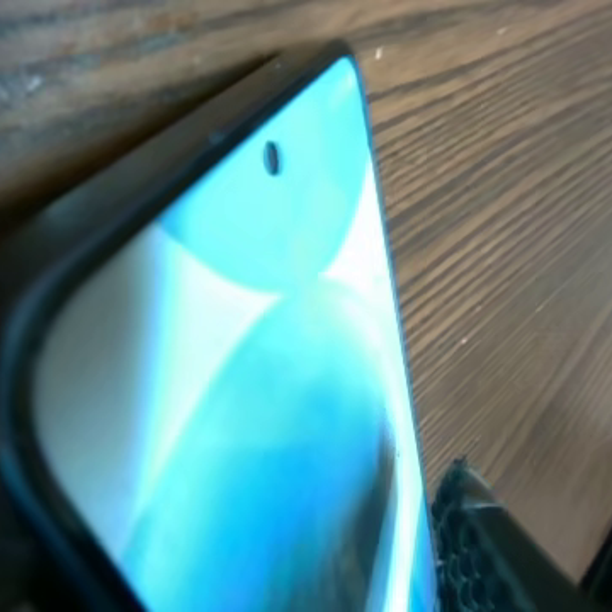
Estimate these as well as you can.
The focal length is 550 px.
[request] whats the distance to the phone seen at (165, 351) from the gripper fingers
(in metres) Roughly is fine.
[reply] 0.05 m
